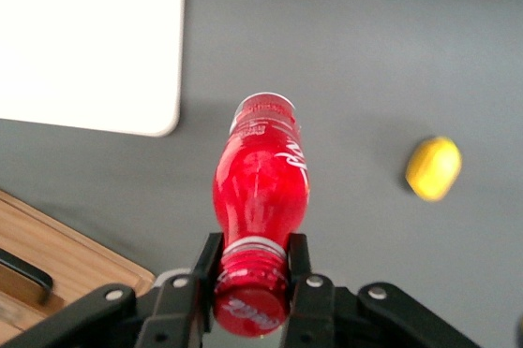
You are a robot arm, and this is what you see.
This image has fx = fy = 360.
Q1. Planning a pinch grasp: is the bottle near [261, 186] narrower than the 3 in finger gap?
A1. yes

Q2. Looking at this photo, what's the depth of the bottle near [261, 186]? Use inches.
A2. about 5.9 in

